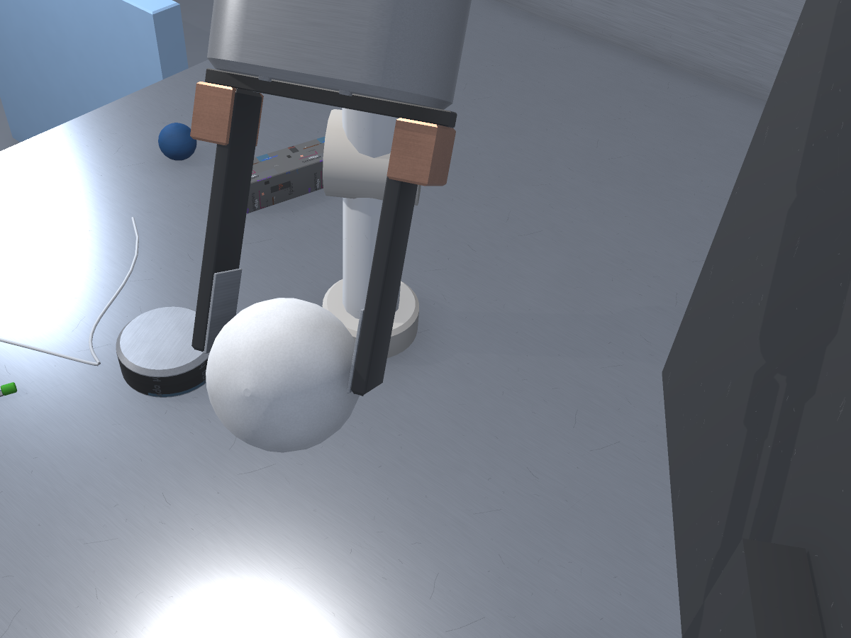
The Euclidean distance from the spot at pixel x=144, y=293 to the ball @ x=281, y=375 measures 0.536 m.
From the viewpoint of this photo, the spot at pixel x=193, y=361 is 0.718 m away.
The depth at the can @ x=162, y=353 is 0.721 m.
When the spot at pixel x=144, y=293 and the ball @ x=281, y=375 are compared by camera distance, the farther is the spot at pixel x=144, y=293.
Measured from the camera, the closer of the spot at pixel x=693, y=610 and the spot at pixel x=569, y=84 is the spot at pixel x=693, y=610.
A string stretched from the spot at pixel x=569, y=84 to the spot at pixel x=403, y=120 would measure 0.926 m.
The spot at pixel x=669, y=130 is at a depth of 1.114 m.
